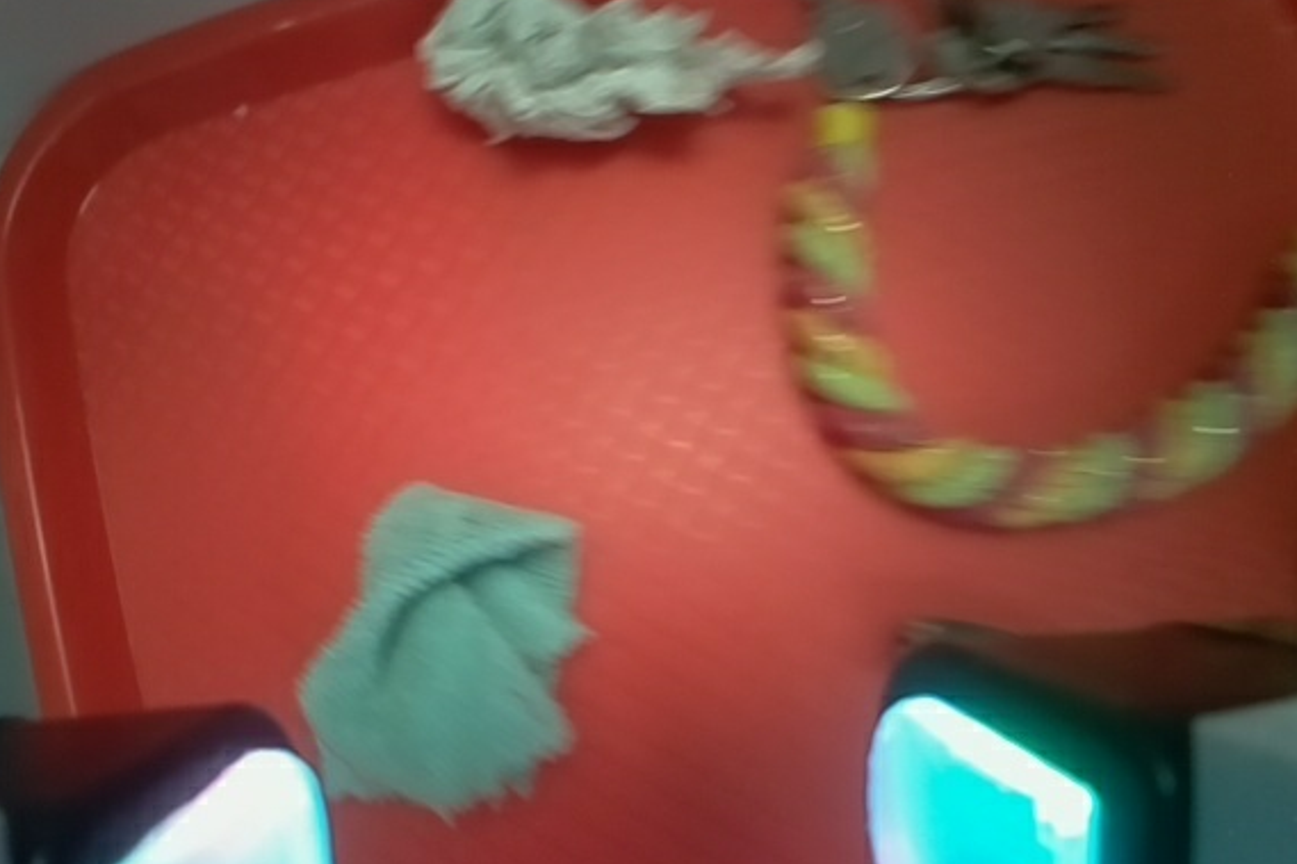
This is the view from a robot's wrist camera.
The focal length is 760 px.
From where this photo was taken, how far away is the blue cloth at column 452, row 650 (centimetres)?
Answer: About 15.3 centimetres from the camera.
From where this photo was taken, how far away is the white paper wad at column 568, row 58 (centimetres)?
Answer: About 16.2 centimetres from the camera.
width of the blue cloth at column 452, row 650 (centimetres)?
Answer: That'd be about 5.0 centimetres.
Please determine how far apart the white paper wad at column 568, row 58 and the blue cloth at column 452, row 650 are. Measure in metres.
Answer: About 0.130 metres.
